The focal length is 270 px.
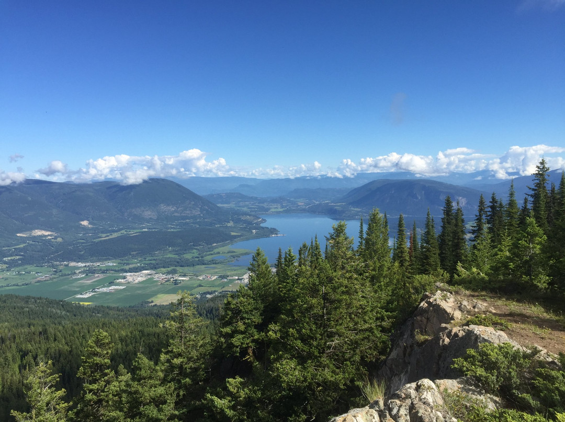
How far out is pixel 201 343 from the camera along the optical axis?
30219 millimetres

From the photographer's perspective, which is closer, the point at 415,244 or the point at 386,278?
the point at 386,278

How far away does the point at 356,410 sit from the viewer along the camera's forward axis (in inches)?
378

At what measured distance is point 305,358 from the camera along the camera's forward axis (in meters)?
17.1

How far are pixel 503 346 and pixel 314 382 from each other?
9.79m

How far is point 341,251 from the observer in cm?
2528

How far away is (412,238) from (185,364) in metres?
61.9

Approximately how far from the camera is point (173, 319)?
104ft

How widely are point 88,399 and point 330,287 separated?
89.8 ft

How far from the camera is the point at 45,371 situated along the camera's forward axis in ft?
92.8

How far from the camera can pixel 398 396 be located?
890cm

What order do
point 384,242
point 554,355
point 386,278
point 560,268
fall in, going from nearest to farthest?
1. point 554,355
2. point 560,268
3. point 386,278
4. point 384,242

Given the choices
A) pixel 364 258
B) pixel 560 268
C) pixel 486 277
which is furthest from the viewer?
pixel 364 258

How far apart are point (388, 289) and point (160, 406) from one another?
23.5 metres

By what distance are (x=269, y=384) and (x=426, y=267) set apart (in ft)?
110

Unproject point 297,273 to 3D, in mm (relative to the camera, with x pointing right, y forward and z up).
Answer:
(1756, 31281, -7113)

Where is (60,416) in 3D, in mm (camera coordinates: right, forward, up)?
(-21848, 27047, -20252)

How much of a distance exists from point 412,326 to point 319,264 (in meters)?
7.44

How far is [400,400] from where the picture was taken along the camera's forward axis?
870cm

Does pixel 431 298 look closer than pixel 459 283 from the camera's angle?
Yes

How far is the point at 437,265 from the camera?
42.4m

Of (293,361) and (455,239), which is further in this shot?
(455,239)

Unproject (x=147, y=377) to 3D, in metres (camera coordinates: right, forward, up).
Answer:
(-12.83, 26.19, -15.92)
